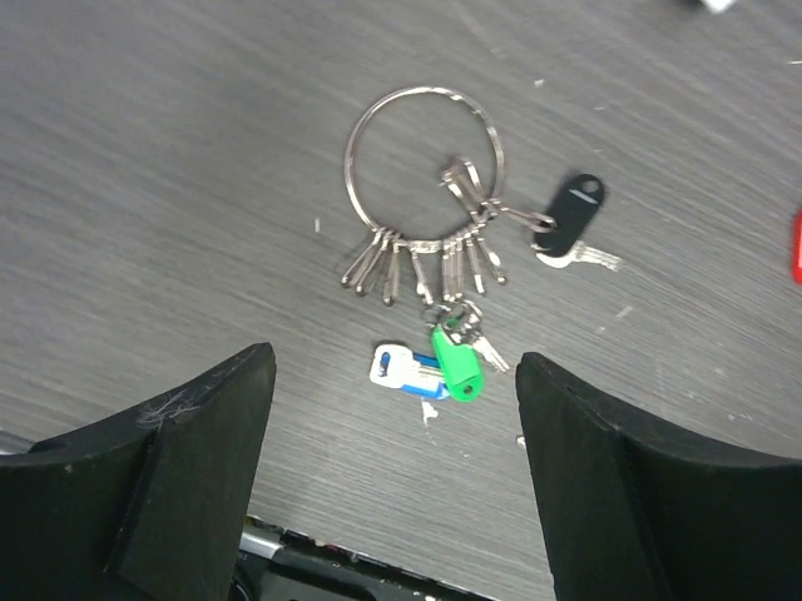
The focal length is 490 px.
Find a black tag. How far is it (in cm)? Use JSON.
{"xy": [578, 200], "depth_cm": 25.9}
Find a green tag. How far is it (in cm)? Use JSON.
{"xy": [458, 359], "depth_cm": 27.2}
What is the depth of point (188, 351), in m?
0.26
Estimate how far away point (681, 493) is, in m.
0.06
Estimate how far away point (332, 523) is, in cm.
28.7
